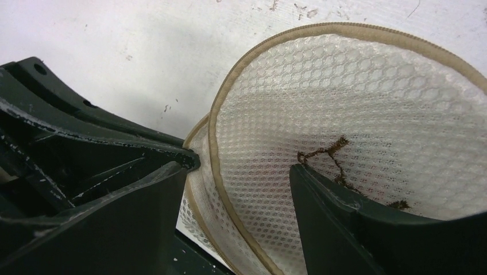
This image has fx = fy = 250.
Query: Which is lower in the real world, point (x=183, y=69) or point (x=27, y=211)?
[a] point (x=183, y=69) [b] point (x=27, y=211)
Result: [a]
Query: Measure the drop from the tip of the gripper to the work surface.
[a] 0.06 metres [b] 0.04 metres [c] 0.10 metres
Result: [c]
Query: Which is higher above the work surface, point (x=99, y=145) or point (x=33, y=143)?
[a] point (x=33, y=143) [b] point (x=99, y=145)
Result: [a]
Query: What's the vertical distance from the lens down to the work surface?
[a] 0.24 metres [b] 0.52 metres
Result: [a]
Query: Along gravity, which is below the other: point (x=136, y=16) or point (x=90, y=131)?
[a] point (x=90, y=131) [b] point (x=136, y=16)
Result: [b]
